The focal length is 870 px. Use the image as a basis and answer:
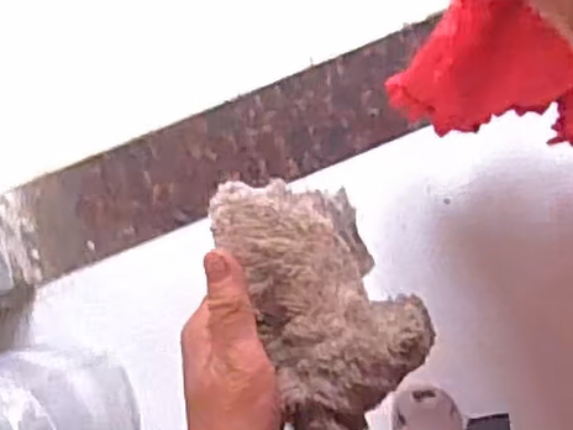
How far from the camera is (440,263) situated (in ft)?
4.531

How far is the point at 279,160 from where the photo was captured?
4.493ft

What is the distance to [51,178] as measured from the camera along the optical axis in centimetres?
135.0

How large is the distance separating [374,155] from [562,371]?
431 millimetres

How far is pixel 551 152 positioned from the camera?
4.042 feet

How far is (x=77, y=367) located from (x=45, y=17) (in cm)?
65.2

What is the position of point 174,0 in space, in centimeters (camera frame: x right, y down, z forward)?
(-20.0, -38.3, 154.5)

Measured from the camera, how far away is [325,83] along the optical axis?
4.456 feet

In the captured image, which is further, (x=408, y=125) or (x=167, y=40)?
(x=167, y=40)

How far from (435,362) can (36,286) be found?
0.650m

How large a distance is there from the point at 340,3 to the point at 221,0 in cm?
21.7

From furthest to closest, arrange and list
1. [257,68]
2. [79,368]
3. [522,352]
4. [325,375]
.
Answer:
[257,68], [522,352], [79,368], [325,375]

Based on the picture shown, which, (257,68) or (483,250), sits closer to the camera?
(483,250)

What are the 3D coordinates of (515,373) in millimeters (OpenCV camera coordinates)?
(354, 245, 1350)

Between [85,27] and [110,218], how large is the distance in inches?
15.23

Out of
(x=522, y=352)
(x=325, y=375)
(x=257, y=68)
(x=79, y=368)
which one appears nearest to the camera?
(x=325, y=375)

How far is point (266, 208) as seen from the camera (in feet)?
1.511

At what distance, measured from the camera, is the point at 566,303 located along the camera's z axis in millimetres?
1285

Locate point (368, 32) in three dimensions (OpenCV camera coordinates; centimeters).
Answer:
(13.8, -30.6, 145.7)

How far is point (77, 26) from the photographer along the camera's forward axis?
5.019ft

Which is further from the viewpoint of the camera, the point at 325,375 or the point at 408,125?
the point at 408,125

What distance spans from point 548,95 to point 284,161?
0.411 metres

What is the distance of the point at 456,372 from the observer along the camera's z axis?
1403 mm
